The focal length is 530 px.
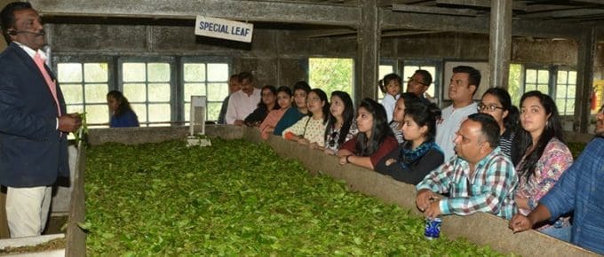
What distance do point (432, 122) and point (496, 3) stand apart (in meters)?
2.46

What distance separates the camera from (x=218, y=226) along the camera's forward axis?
174 inches

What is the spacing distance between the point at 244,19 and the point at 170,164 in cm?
241

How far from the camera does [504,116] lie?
198 inches

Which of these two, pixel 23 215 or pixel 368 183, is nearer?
pixel 23 215

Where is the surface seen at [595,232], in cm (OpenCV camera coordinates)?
(183, 65, 329)

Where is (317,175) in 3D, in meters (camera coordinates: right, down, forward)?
(0.20, 0.60, 6.84)

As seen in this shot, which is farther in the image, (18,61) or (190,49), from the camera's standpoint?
(190,49)

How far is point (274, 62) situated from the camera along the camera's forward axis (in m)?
13.7

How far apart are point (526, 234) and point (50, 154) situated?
3948 millimetres

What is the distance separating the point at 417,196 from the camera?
4.38 metres

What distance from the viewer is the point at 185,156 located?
27.2 feet

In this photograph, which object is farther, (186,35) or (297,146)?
(186,35)

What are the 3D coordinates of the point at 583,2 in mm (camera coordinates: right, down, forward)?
(4007, -1804, 7539)

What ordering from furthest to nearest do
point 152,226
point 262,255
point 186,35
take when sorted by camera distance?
1. point 186,35
2. point 152,226
3. point 262,255

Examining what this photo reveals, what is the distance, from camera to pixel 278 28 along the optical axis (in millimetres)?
13484

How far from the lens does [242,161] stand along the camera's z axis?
7715 mm

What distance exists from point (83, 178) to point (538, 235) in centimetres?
469

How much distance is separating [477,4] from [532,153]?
4.09 m

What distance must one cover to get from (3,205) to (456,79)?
5051 mm

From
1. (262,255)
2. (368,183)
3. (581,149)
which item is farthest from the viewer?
(581,149)

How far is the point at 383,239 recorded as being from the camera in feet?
13.3

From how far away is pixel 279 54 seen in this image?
13.7m
